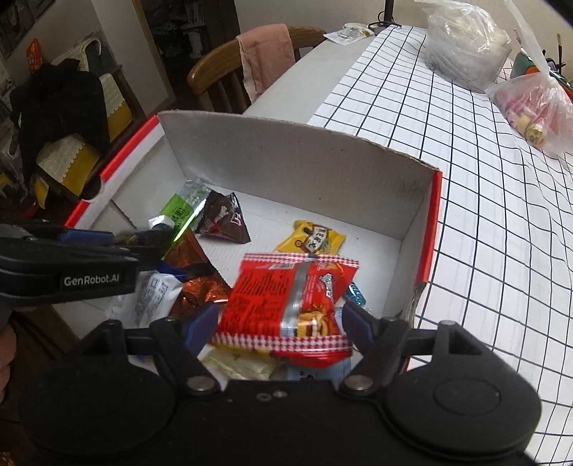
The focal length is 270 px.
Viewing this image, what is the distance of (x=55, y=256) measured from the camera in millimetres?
89

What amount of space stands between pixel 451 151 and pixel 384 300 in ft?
0.84

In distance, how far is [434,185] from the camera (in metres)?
0.16

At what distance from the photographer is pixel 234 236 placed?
0.27 metres

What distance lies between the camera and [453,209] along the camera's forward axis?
0.27 m

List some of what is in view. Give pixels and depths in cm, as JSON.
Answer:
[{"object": "checked tablecloth", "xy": [465, 179], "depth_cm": 29.1}, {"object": "red snack packet", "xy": [290, 297], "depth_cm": 15.4}]

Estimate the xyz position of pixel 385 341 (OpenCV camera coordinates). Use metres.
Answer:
(0.033, 0.031, 0.076)

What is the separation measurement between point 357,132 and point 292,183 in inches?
6.39

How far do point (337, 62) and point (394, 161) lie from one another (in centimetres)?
43.4

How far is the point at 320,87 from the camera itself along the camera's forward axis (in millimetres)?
413

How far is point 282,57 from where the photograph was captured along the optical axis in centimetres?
60.4

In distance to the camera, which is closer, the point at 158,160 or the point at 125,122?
the point at 158,160

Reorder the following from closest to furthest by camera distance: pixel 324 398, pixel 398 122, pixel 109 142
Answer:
pixel 324 398 < pixel 398 122 < pixel 109 142

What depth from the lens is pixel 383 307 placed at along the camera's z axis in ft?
0.74

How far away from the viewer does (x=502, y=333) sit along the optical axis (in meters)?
0.20

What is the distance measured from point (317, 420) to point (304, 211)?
0.818 feet

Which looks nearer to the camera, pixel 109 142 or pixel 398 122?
pixel 398 122

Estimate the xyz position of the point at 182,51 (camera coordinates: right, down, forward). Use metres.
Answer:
(-1.191, -2.293, 2.411)
